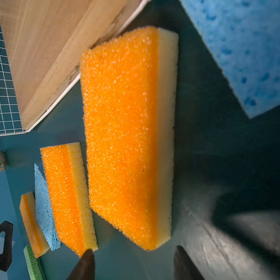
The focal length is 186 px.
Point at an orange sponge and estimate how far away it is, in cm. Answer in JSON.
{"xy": [121, 137], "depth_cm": 11.0}
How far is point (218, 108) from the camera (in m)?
0.089
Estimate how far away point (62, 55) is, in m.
0.164
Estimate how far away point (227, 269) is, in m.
0.099
